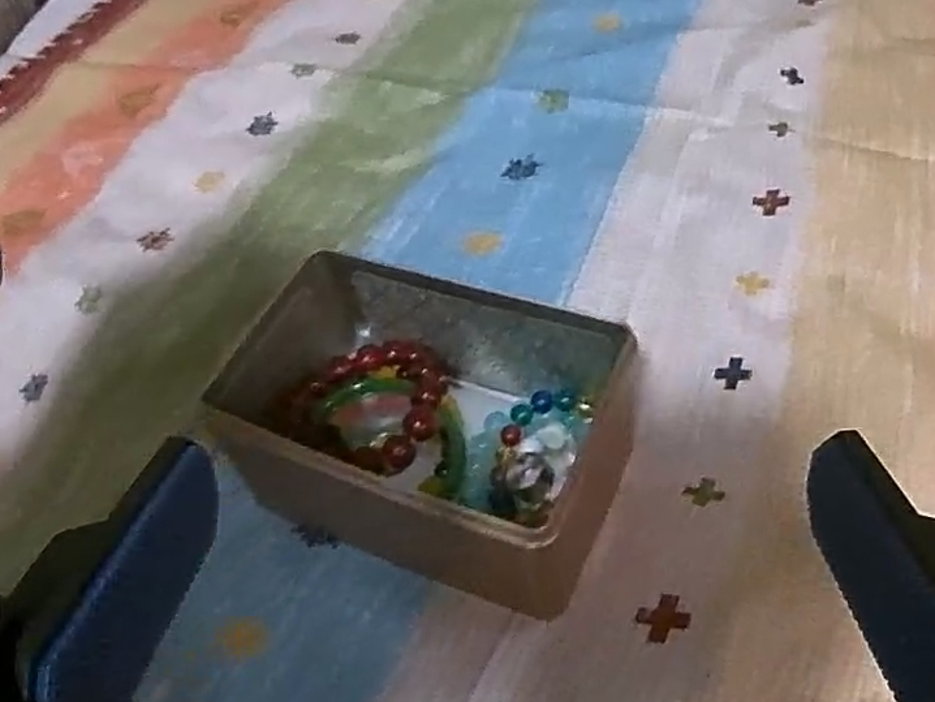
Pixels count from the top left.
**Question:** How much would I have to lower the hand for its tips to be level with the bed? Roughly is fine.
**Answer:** 17 cm

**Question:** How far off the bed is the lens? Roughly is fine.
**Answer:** 29 cm

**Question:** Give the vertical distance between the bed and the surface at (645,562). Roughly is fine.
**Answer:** 0 cm

